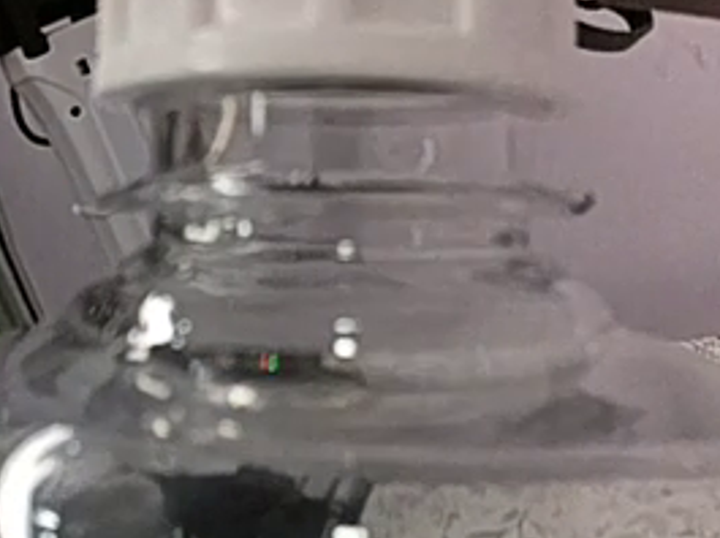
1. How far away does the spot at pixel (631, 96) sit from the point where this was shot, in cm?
About 64.3 cm
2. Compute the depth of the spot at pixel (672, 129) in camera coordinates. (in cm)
About 64.8 cm
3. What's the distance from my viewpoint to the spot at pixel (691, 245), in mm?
About 686 mm
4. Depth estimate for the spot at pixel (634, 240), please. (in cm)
About 69.0 cm
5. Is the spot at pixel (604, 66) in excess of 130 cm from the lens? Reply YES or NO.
NO
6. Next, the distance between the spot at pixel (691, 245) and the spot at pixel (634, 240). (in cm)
About 4.6 cm
